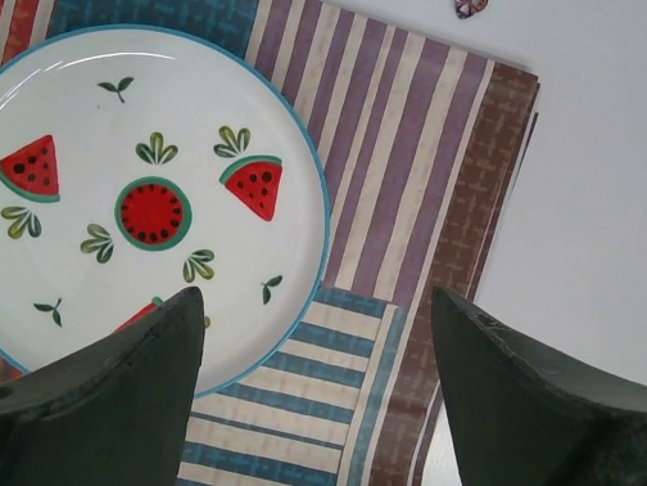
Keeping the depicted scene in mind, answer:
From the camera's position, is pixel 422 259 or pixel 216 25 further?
pixel 422 259

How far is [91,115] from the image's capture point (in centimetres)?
27.0

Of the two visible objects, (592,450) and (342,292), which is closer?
(592,450)

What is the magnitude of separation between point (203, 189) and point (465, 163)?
15.8cm

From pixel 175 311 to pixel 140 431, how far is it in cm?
3.2

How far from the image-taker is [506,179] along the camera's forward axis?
311mm

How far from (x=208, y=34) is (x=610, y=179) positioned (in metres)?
0.27

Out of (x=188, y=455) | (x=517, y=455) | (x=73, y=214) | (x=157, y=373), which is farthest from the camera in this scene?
(x=188, y=455)

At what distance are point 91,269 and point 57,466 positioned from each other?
23.3cm

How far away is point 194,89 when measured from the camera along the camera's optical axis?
0.901 ft

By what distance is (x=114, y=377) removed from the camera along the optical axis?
86mm

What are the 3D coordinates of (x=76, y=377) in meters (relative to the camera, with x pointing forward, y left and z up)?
(0.083, 0.041, -0.022)

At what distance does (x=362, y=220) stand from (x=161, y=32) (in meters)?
0.15

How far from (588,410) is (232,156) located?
0.24 meters

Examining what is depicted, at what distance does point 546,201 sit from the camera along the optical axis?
1.042 ft

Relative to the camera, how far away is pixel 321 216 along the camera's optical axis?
28.4 centimetres

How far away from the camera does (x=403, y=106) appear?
29.8cm

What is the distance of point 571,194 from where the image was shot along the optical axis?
0.32 metres

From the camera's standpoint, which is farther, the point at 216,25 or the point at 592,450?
the point at 216,25

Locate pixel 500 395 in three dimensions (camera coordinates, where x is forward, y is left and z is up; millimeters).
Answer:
(94, -33, -29)

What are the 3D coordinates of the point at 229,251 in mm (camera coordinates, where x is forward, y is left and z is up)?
(289, 54, -5)

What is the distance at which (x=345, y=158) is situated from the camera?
0.30 metres

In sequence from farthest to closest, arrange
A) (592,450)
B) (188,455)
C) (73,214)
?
1. (188,455)
2. (73,214)
3. (592,450)
